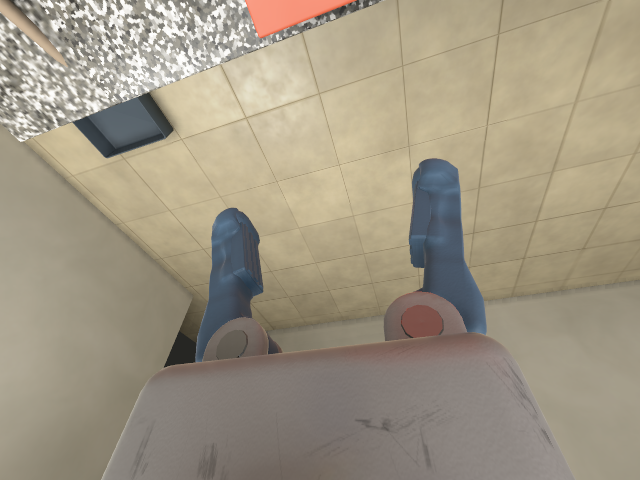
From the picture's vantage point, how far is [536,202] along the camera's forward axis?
4.277 feet

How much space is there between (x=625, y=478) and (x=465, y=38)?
6.367 feet

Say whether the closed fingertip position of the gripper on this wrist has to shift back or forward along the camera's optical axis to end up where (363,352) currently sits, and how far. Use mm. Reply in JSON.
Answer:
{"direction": "back", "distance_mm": 74}

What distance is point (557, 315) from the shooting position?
170.0 centimetres

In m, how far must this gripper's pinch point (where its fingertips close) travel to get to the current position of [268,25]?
0.144

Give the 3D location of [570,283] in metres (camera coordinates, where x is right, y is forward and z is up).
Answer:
(1.634, 1.745, -0.284)

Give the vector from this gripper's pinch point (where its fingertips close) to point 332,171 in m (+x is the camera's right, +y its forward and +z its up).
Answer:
(0.053, 1.083, 0.292)

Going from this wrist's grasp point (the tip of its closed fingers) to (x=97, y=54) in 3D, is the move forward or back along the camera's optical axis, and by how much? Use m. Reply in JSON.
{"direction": "forward", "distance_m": 0.181}

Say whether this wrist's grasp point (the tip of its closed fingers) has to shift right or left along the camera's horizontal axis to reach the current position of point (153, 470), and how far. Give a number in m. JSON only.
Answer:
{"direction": "left", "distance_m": 0.031}

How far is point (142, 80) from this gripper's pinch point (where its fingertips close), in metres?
0.341

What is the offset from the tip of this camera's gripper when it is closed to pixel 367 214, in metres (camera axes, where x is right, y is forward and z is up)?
(0.240, 1.252, 0.115)

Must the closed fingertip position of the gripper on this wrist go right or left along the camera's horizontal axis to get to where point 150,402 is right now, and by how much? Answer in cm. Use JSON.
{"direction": "left", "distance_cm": 3.7}

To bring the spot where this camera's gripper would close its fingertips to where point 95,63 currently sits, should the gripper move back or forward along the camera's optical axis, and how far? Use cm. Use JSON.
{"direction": "forward", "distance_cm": 18.7}

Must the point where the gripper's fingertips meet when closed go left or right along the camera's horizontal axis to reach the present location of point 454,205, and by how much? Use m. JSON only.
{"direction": "right", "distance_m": 0.041}

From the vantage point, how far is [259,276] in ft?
0.352

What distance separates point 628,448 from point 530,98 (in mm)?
1640

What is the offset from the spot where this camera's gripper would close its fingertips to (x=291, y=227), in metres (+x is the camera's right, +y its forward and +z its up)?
(-0.158, 1.323, 0.051)

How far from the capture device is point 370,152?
1139mm

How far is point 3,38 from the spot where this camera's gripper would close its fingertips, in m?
0.442

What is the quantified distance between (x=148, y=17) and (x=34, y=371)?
1.381 metres
